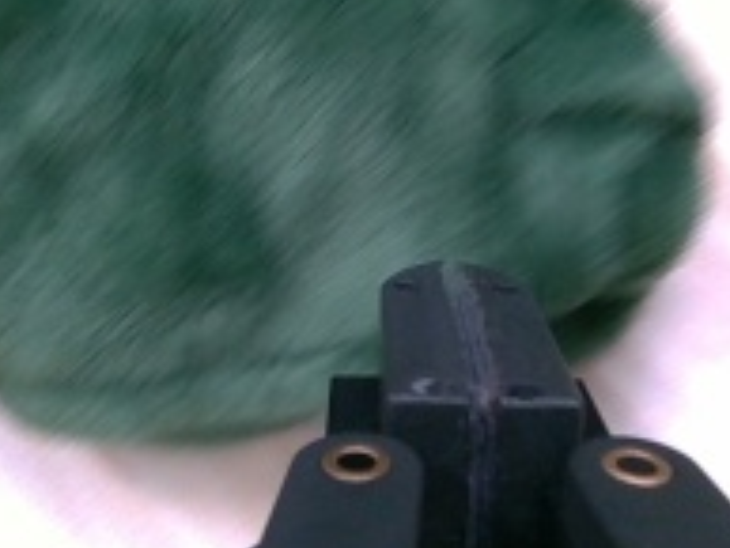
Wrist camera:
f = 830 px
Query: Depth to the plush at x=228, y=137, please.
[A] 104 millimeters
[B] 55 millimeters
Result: [A]
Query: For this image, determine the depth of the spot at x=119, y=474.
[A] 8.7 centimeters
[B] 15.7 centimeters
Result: [B]
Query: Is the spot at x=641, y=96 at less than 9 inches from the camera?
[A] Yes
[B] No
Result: [A]
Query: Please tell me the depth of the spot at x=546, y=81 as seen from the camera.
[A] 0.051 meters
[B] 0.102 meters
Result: [B]
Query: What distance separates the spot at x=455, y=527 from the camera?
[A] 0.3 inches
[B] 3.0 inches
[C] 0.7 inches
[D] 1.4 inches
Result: [B]
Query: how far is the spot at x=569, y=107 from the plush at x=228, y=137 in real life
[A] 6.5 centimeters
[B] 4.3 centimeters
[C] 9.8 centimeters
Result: [B]
